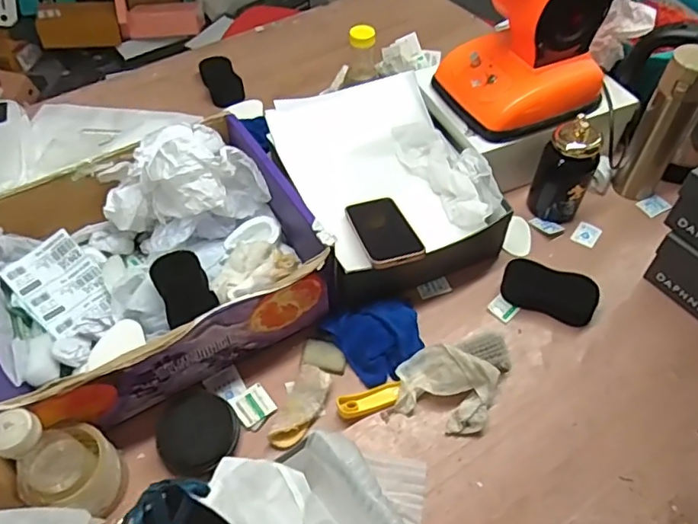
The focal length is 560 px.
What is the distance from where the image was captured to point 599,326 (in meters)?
0.76

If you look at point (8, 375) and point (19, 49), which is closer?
point (8, 375)

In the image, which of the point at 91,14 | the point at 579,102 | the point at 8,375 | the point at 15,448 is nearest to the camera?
the point at 15,448

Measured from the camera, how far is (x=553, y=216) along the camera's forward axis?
2.869 feet

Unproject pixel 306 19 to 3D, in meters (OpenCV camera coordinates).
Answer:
(-0.093, -0.536, 1.244)

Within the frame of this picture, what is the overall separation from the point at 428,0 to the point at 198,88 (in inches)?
22.36

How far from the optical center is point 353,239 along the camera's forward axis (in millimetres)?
782

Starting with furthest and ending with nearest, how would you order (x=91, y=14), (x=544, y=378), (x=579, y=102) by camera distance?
1. (x=91, y=14)
2. (x=579, y=102)
3. (x=544, y=378)

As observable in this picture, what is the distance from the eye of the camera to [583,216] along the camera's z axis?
2.879 feet

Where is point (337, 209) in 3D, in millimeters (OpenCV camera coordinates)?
(-16, -76, 807)

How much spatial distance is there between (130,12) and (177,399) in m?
2.18

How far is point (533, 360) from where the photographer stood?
734 millimetres

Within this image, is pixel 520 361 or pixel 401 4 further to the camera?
pixel 401 4

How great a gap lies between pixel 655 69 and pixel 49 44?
2233mm

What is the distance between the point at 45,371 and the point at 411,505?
1.494ft

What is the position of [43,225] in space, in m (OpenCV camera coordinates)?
(-0.437, -0.052, 0.807)

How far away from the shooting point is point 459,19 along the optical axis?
4.079 ft

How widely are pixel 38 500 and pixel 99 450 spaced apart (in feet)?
0.24

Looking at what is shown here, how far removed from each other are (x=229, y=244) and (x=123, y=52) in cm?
183.9

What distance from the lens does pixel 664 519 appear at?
1.998 feet

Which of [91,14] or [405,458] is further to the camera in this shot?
[91,14]

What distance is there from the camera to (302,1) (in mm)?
2500

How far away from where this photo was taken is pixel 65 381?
57.1 centimetres
